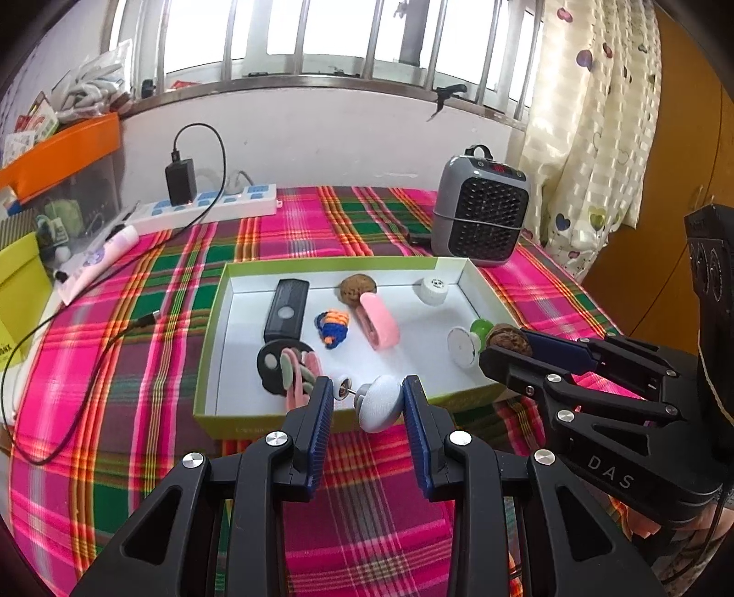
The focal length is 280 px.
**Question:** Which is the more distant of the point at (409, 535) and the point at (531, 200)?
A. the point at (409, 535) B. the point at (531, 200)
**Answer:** B

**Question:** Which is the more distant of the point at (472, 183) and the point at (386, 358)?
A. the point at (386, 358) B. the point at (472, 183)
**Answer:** B

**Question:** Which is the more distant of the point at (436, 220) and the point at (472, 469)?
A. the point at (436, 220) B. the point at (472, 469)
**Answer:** A

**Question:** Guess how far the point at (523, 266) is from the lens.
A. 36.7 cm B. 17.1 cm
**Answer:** A

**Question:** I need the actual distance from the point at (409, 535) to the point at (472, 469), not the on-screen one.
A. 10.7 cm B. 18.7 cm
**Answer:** A

